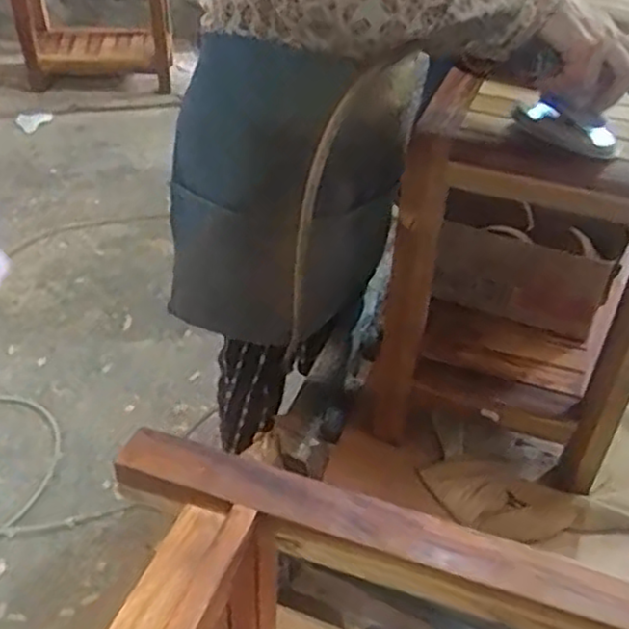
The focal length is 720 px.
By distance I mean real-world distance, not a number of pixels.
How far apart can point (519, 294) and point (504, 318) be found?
1.75 inches

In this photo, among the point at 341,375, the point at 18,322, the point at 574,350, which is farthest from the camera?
the point at 18,322

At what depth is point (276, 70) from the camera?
0.749 m

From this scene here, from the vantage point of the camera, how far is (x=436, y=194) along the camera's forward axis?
0.785 m

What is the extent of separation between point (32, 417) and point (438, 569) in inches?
49.56

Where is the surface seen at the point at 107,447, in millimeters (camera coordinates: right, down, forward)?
(-430, 278, 1526)

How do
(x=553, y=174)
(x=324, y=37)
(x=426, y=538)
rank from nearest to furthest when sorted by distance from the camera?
(x=426, y=538) → (x=324, y=37) → (x=553, y=174)

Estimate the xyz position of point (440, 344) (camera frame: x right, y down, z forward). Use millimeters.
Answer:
(176, 42, 1000)

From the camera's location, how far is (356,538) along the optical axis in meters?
0.540

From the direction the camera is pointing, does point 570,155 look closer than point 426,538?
No

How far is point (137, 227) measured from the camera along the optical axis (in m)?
2.306

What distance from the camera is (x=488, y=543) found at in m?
0.540

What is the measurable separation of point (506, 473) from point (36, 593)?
833 mm

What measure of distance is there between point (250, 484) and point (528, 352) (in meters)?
0.564

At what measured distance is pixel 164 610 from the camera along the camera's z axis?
0.496m

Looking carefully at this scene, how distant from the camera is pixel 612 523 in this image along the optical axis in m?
0.937

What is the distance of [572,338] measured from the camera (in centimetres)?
101.4

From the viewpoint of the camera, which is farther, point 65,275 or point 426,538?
point 65,275

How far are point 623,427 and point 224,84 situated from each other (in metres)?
0.756

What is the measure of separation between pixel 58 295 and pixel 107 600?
3.085 ft

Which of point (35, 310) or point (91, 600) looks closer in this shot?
point (91, 600)

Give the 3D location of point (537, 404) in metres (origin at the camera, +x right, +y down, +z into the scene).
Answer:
(0.291, 0.117, 0.926)

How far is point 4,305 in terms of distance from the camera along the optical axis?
187.2 centimetres
